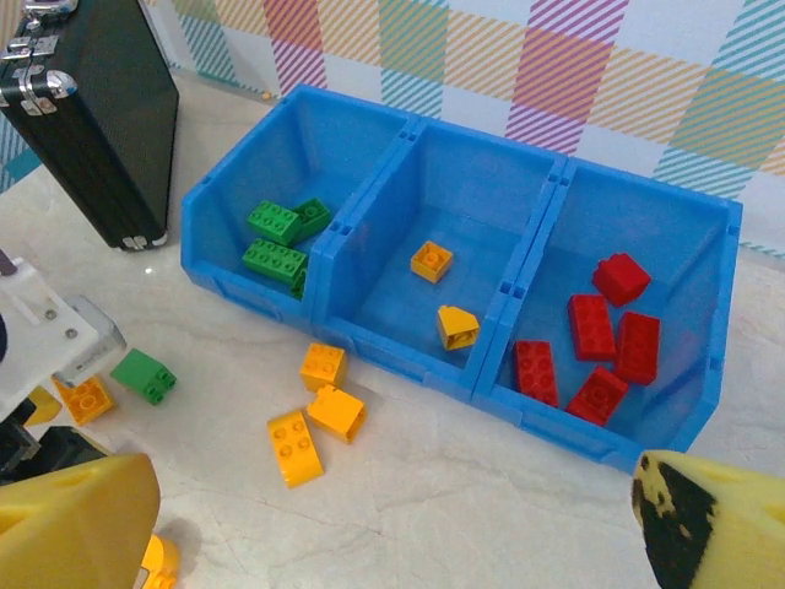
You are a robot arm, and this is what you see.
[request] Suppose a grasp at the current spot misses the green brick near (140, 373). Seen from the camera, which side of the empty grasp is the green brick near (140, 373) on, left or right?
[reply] left
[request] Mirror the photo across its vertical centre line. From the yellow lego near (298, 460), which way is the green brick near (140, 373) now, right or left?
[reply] right
